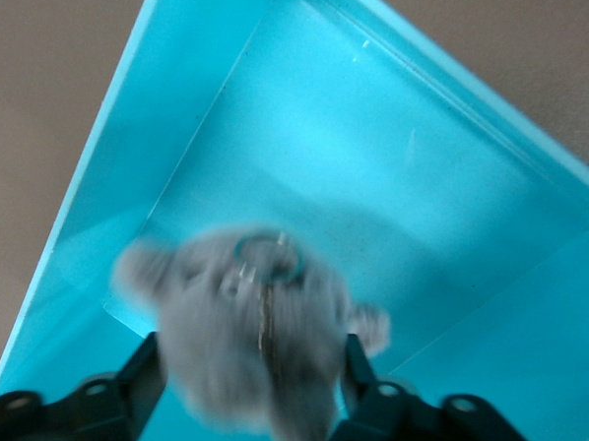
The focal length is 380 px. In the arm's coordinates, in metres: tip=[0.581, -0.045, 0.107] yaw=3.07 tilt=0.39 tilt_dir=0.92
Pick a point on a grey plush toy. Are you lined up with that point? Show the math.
Grey plush toy: at (249, 346)
Spot straight below the gripper: (252, 362)
Error right in the image ≈ 0.003 m
Error up in the image ≈ 0.018 m
Image right, in the arm's axes = (cos(yaw), sin(yaw)) = (cos(3.07), sin(3.07)) = (-0.997, 0.072)
Image up, in the arm's axes = (-sin(yaw), cos(yaw)) = (-0.072, -0.997)
Move = error right × image right + error up × image up = 0.003 × (-0.997, 0.072) + 0.018 × (-0.072, -0.997) = (-0.004, -0.018) m
New position = tip + move = (0.581, -0.045) + (-0.004, -0.018) = (0.577, -0.063) m
Distance to move = √((-0.004)² + (-0.018)²) = 0.018 m
Lined up (within 0.02 m)? 0.018 < 0.02, so yes
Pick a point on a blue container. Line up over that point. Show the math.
Blue container: at (107, 165)
Spot straight below the gripper: (252, 362)
Error right in the image ≈ -0.072 m
Error up in the image ≈ 0.077 m
Image right, in the arm's axes = (cos(yaw), sin(yaw)) = (cos(3.07), sin(3.07)) = (-0.997, 0.072)
Image up, in the arm's axes = (-sin(yaw), cos(yaw)) = (-0.072, -0.997)
Move = error right × image right + error up × image up = -0.072 × (-0.997, 0.072) + 0.077 × (-0.072, -0.997) = (0.066, -0.082) m
New position = tip + move = (0.581, -0.045) + (0.066, -0.082) = (0.647, -0.127) m
Distance to move = √(0.066² + (-0.082)²) = 0.105 m
Lined up before moving (within 0.02 m)? 0.105 ≥ 0.02, so no
